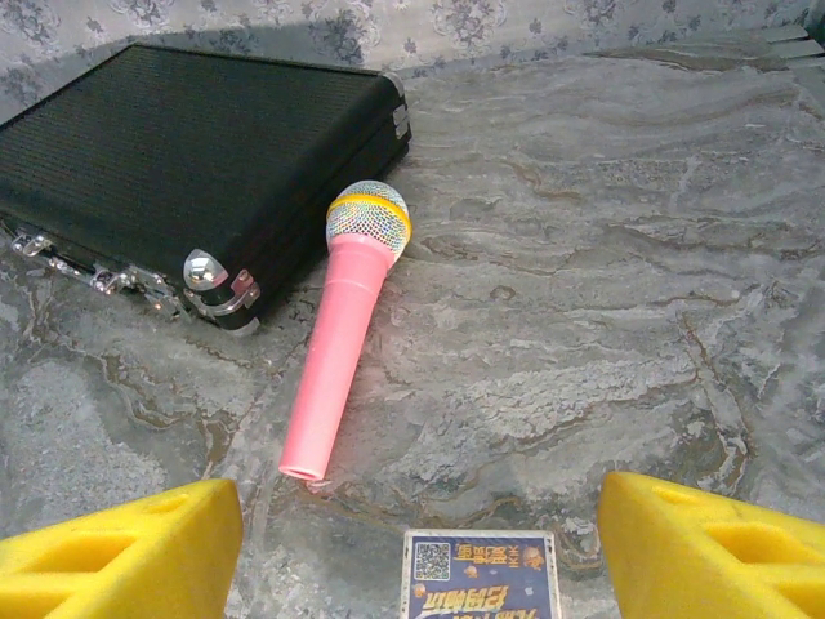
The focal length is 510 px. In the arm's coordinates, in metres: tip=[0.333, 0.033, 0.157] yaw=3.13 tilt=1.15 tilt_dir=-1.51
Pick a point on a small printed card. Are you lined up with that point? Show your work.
Small printed card: at (481, 574)
Where the gripper would land, going straight down: (476, 615)
Error right in the picture: about 0.004 m
Error up in the picture: about 0.013 m
Picture right, in the arm's axes = (cos(yaw), sin(yaw)) = (cos(3.13), sin(3.13)) = (-1.000, 0.012)
Picture up, in the arm's axes = (-sin(yaw), cos(yaw)) = (-0.012, -1.000)
Move = error right * picture right + error up * picture up = 0.004 * (-1.000, 0.012) + 0.013 * (-0.012, -1.000) = (-0.004, -0.013) m
Goal = tip + move = (0.333, 0.033) + (-0.004, -0.013) = (0.329, 0.020) m
Distance to move = sqrt((-0.004)^2 + (-0.013)^2) = 0.014 m
Lined up (within 0.02 m)? 0.014 < 0.02, so yes
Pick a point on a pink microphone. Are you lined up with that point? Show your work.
Pink microphone: at (340, 329)
Where the gripper would land, going straight down: (476, 615)
Error right in the picture: about -0.057 m
Error up in the picture: about 0.129 m
Picture right, in the arm's axes = (cos(yaw), sin(yaw)) = (cos(3.13), sin(3.13)) = (-1.000, 0.012)
Picture up, in the arm's axes = (-sin(yaw), cos(yaw)) = (-0.012, -1.000)
Move = error right * picture right + error up * picture up = -0.057 * (-1.000, 0.012) + 0.129 * (-0.012, -1.000) = (0.055, -0.130) m
Goal = tip + move = (0.333, 0.033) + (0.055, -0.130) = (0.388, -0.097) m
Distance to move = sqrt(0.055^2 + (-0.130)^2) = 0.141 m
Lined up (within 0.02 m)? 0.141 >= 0.02, so no
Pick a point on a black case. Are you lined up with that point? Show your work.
Black case: at (166, 129)
Where the gripper would land, going straight down: (476, 615)
Error right in the picture: about -0.181 m
Error up in the picture: about 0.286 m
Picture right, in the arm's axes = (cos(yaw), sin(yaw)) = (cos(3.13), sin(3.13)) = (-1.000, 0.012)
Picture up, in the arm's axes = (-sin(yaw), cos(yaw)) = (-0.012, -1.000)
Move = error right * picture right + error up * picture up = -0.181 * (-1.000, 0.012) + 0.286 * (-0.012, -1.000) = (0.178, -0.288) m
Goal = tip + move = (0.333, 0.033) + (0.178, -0.288) = (0.511, -0.255) m
Distance to move = sqrt(0.178^2 + (-0.288)^2) = 0.339 m
Lined up (within 0.02 m)? 0.339 >= 0.02, so no
